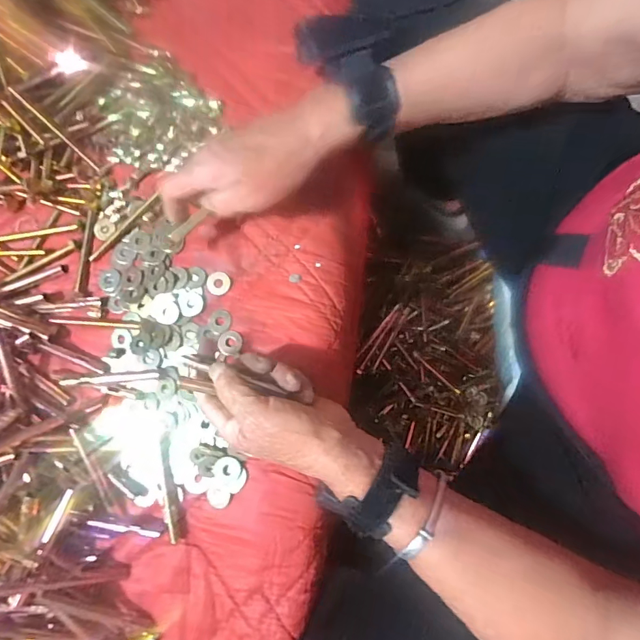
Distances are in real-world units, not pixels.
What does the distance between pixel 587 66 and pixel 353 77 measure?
15.9 cm

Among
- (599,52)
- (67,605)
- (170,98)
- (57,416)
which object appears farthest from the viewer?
(170,98)

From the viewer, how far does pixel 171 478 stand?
1.215ft

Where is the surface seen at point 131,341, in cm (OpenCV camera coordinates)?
(-17.2, 1.9, 39.0)

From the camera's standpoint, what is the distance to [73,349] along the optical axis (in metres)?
0.399

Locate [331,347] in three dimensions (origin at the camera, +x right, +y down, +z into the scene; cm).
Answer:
(1.0, 2.4, 38.7)

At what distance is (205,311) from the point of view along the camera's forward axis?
393 mm

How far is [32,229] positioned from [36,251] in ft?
0.085

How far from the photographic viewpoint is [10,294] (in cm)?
40.5

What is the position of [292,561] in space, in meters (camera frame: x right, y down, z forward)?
(-0.022, 0.195, 0.347)

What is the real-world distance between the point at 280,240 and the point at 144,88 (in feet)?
0.732

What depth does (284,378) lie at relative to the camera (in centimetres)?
32.0

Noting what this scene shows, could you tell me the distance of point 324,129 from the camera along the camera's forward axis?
0.975 ft

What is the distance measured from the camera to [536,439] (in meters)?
0.395

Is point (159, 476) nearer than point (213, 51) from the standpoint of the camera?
Yes

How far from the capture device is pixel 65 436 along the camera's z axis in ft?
1.221

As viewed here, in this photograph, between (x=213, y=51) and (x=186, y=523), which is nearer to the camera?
(x=186, y=523)

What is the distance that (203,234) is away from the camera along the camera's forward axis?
401 millimetres

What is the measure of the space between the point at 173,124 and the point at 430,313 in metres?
0.434

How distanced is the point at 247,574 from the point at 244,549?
0.75 inches

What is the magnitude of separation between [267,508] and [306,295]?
0.183 meters

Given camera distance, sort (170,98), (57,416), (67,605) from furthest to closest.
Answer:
(170,98) > (57,416) > (67,605)

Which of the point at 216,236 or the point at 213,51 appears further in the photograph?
the point at 213,51
